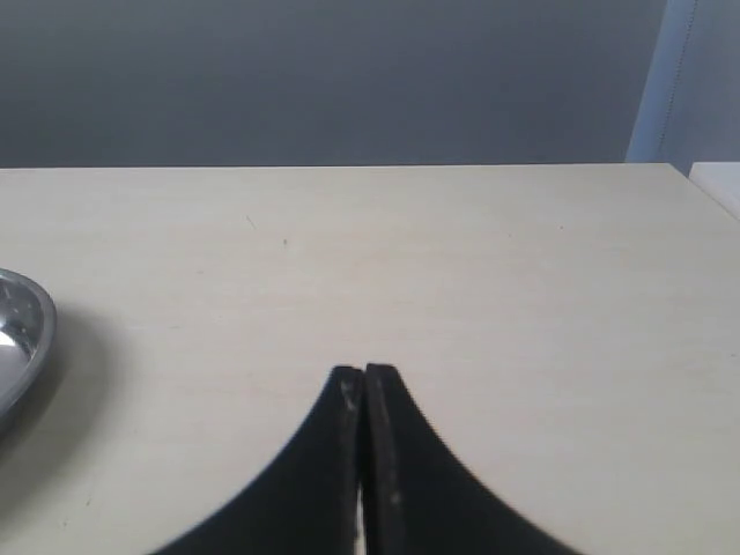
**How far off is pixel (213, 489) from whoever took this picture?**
It's roughly 29.4 centimetres from the lens.

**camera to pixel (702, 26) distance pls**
Estimated at 78.4 centimetres.

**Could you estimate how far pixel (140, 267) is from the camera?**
46.3 centimetres from the camera.

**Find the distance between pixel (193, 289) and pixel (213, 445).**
About 15.2 centimetres, straight-line.

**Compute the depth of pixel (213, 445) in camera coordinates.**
Roughly 31.7 centimetres.

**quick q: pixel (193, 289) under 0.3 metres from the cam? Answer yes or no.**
No

